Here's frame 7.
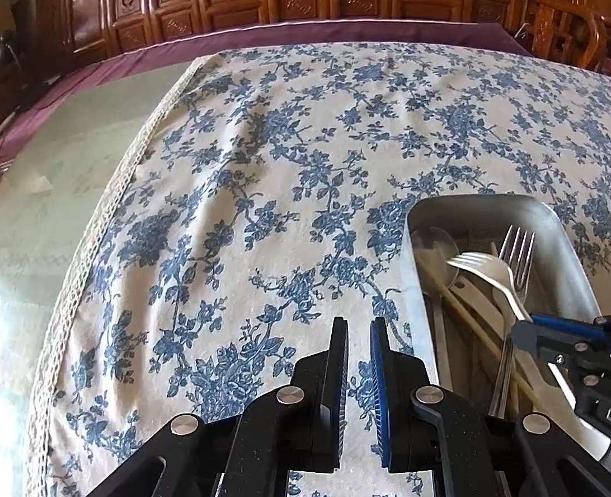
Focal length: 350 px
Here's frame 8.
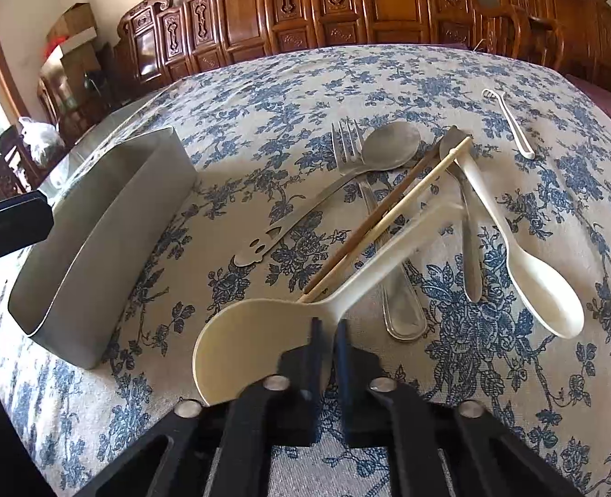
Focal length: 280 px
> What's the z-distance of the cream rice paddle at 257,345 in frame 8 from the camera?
It's 13.1 centimetres away.
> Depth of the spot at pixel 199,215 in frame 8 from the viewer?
It's roughly 21.4 centimetres from the lens.
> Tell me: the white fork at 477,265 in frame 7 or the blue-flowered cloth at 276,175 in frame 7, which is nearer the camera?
That would be the white fork.
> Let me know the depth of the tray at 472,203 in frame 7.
The depth is 23.2 centimetres.
